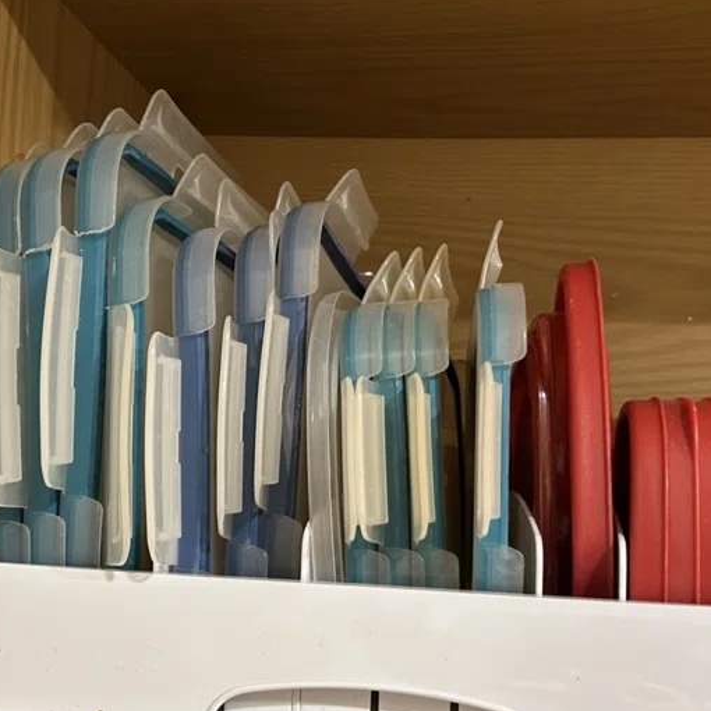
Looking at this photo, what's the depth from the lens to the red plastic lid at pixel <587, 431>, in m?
0.665 meters

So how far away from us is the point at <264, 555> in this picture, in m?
0.693 meters

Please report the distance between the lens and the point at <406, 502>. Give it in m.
0.690 meters

